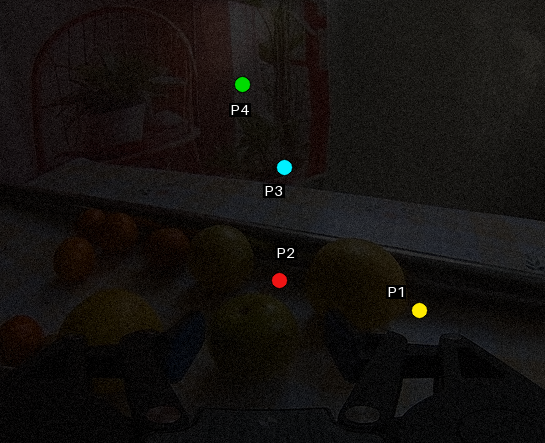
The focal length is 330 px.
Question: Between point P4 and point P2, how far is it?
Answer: about 76.6 cm

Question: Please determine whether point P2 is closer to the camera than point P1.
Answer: no

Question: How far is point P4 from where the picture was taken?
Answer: about 88.0 cm

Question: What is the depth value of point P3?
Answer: about 107.5 cm

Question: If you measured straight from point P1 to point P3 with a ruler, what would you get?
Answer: about 90.0 cm

